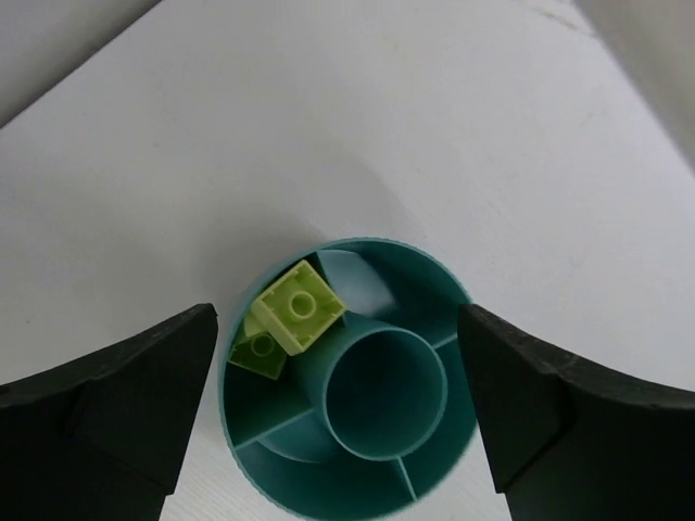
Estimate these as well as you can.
[request] Would the hand remain short of the lime green lego block located at (300,306) following a 4.4 cm forward move along its axis? Reply YES or NO.
[reply] NO
[request] What lateral offset separates the lime green lego block located at (300,306) from the gripper's fingertips? [cm] Round it.
[reply] Left: 2 cm
